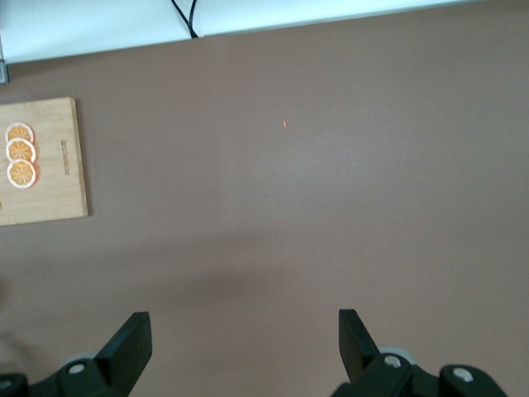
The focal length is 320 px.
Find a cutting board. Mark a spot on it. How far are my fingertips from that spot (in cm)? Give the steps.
Where the fingertips would meet: pixel (245, 316), depth ≈ 16.4 cm
Cutting board: pixel (55, 196), depth ≈ 62.9 cm
Ahead = object depth - fingertip depth = 62.9 - 16.4 = 46.5 cm
Right of the fingertips ≈ -40.7 cm
Down from the fingertips ≈ -6.6 cm
Distance = sqrt(ahead^2 + right^2 + down^2) = sqrt(46.5^2 + (-40.7)^2 + (-6.6)^2) = 62.1 cm
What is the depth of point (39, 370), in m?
0.646
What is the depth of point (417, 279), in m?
0.630
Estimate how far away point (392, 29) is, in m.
0.625
